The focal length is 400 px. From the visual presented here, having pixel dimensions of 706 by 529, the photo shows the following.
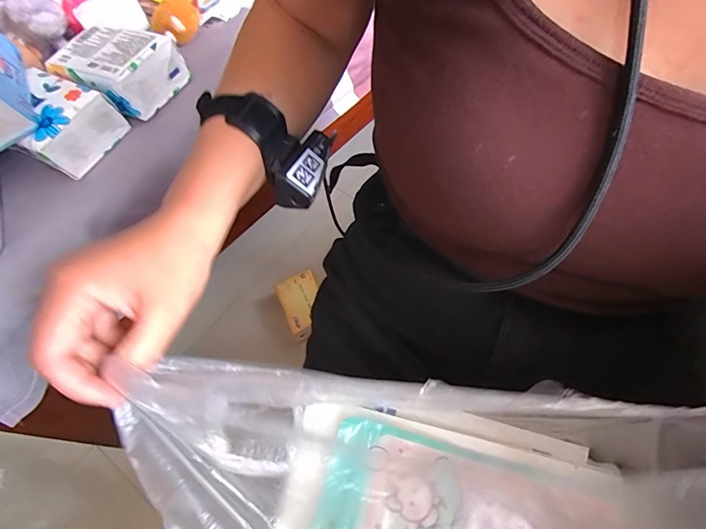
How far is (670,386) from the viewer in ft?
1.179

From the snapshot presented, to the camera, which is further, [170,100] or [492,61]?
[170,100]

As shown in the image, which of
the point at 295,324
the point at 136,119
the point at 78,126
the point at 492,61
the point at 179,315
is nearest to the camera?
the point at 492,61

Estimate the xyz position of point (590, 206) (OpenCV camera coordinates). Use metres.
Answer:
(0.113, -0.027, 0.184)

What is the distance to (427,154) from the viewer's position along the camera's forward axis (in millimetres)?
218

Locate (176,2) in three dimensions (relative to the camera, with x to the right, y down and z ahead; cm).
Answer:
(-23.6, -35.3, 57.4)

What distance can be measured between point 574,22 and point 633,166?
6.7 centimetres

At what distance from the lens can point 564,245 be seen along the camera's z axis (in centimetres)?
19.6

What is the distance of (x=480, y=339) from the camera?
30.1cm

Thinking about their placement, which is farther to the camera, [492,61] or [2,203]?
[2,203]

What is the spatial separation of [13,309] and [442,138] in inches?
19.39

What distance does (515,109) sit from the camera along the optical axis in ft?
0.603

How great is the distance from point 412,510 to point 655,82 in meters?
0.271

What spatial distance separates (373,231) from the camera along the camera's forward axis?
0.362 m

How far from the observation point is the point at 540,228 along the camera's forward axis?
0.204 m

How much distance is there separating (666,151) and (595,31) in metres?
0.059

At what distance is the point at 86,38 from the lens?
52.6cm

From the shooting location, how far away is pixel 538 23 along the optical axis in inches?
6.54

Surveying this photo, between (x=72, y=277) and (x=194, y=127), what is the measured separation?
37.4cm

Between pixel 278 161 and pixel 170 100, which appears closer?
pixel 278 161

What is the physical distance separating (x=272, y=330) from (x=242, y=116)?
682mm

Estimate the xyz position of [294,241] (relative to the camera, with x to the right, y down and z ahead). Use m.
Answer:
(-0.148, -0.058, 1.047)

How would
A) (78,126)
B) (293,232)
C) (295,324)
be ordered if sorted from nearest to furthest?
(78,126)
(295,324)
(293,232)
